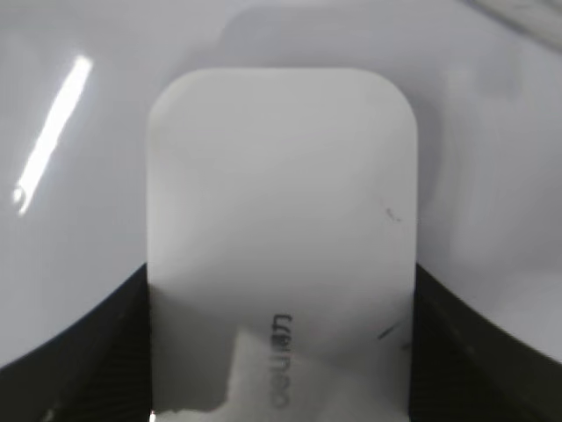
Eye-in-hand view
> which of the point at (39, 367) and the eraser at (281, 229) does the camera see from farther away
the eraser at (281, 229)
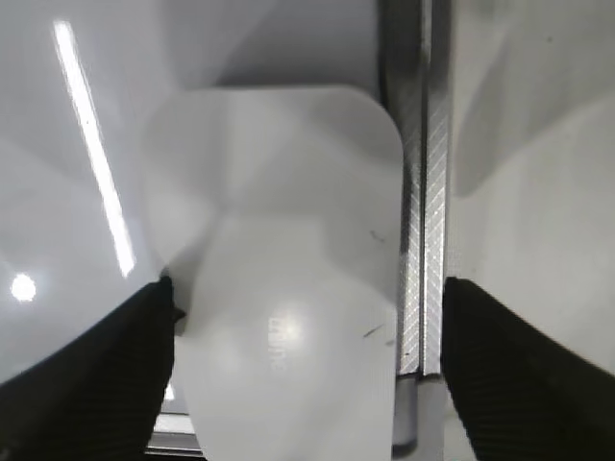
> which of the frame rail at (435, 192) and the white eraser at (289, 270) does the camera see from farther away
the frame rail
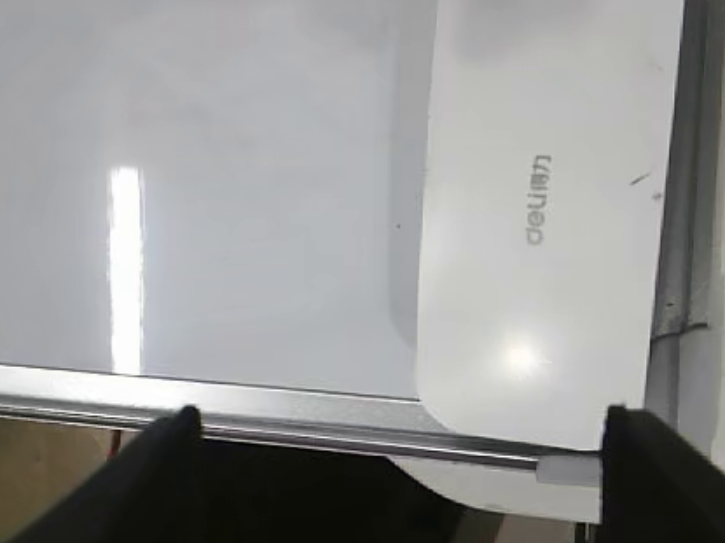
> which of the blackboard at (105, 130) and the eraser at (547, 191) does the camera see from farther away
the blackboard
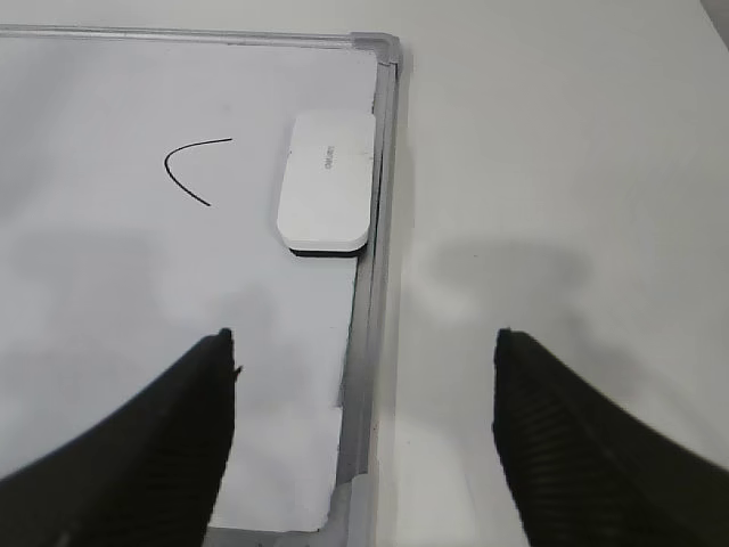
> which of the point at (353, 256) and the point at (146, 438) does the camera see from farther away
the point at (353, 256)
